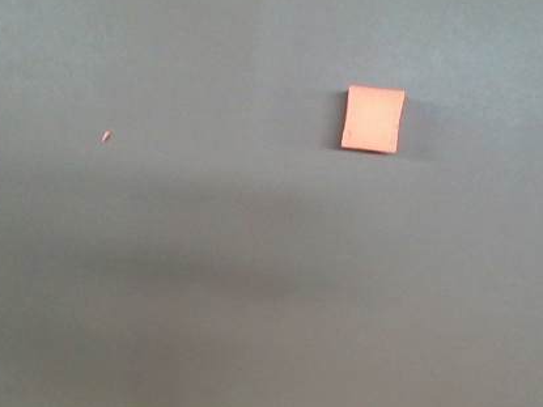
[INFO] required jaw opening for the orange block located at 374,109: 0.058 meters
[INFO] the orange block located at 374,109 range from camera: 0.560 meters
